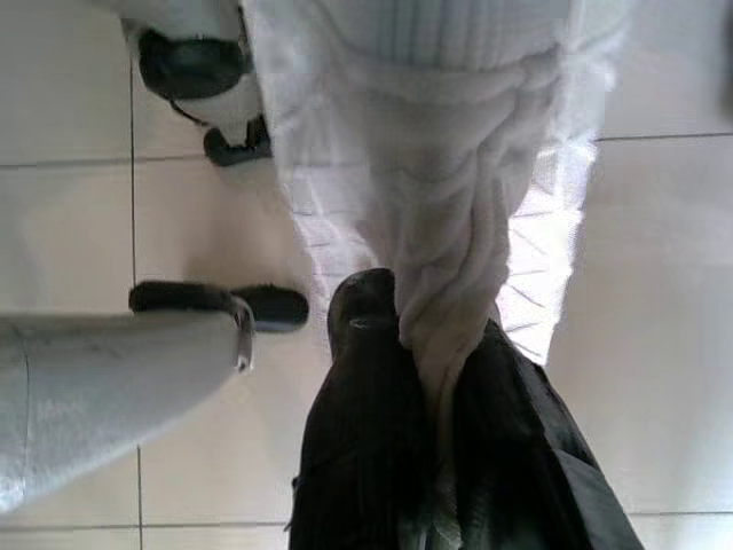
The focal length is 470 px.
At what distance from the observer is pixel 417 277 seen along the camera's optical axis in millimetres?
67

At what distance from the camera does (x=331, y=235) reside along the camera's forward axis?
135 mm

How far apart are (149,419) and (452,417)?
24.3cm

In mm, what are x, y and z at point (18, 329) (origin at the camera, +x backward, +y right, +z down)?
(-199, -153, 27)

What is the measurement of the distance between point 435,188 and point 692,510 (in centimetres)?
89.8

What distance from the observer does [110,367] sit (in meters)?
0.230

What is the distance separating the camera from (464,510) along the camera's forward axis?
6.3 cm

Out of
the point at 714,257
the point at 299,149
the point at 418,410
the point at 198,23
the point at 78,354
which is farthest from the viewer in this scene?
the point at 714,257

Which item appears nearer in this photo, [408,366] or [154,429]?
[408,366]

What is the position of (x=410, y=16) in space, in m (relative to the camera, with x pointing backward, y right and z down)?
(-0.062, 0.006, -0.034)

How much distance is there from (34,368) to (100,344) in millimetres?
38

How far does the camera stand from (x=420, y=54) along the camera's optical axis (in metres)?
0.063

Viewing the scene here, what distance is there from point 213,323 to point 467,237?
31.2 cm

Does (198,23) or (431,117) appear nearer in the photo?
(431,117)

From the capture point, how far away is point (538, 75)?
0.065 metres

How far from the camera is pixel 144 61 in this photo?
33.3 cm

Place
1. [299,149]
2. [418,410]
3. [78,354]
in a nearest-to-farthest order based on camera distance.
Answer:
[418,410] → [299,149] → [78,354]

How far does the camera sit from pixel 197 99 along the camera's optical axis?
1.247 feet

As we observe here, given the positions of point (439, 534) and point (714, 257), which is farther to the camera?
point (714, 257)

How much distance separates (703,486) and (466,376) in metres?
0.884

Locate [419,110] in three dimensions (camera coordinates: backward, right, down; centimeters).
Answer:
(-6.4, 0.7, -2.2)

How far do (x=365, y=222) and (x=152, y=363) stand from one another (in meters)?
0.215

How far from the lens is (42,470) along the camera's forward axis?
19.3 cm
